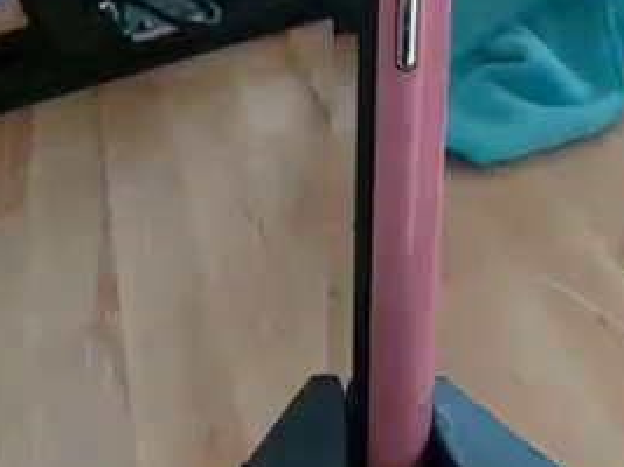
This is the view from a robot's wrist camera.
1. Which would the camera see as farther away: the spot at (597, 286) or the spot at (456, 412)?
The spot at (597, 286)
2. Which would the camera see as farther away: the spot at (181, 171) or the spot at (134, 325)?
The spot at (181, 171)
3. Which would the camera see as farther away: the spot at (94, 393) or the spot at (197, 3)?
The spot at (197, 3)
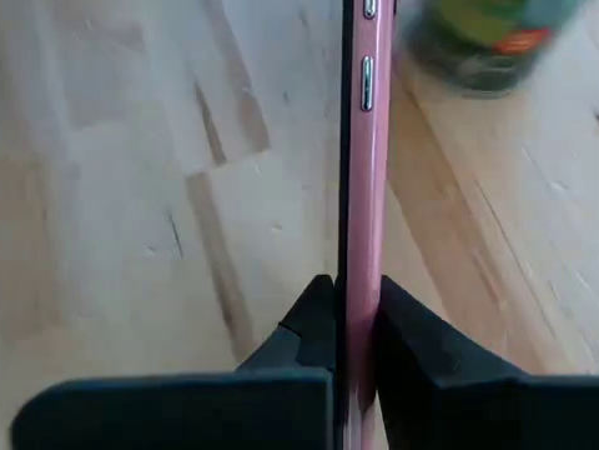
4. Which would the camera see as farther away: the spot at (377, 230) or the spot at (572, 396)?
The spot at (377, 230)
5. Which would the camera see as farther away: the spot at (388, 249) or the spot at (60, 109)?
The spot at (60, 109)
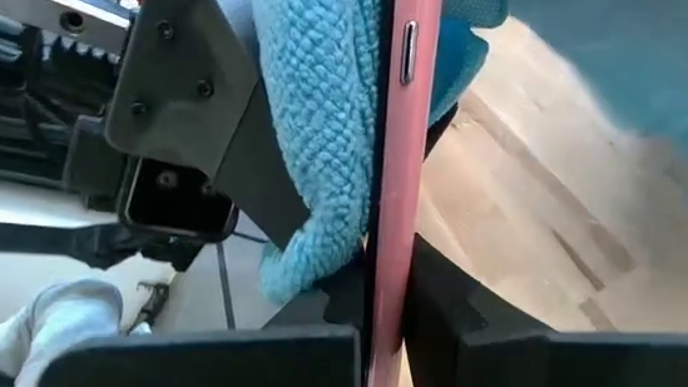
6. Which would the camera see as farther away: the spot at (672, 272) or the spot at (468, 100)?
The spot at (468, 100)
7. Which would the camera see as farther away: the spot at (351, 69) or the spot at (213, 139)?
The spot at (213, 139)
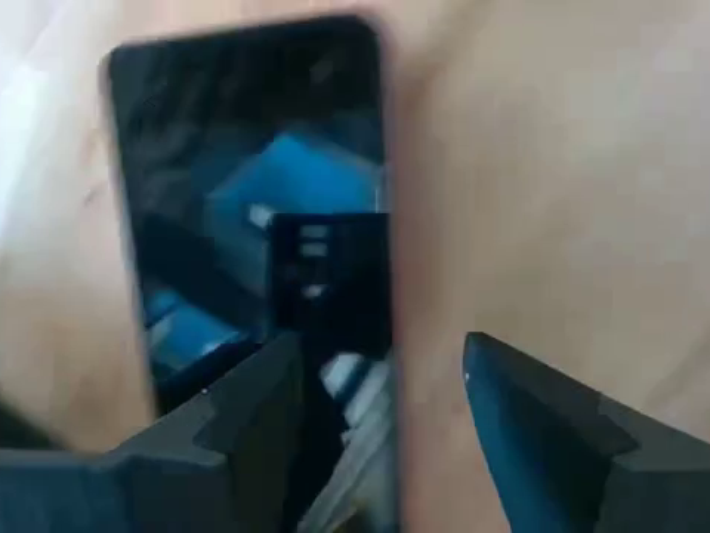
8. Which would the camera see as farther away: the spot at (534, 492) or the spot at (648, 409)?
The spot at (648, 409)
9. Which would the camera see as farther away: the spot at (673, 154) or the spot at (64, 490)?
The spot at (673, 154)
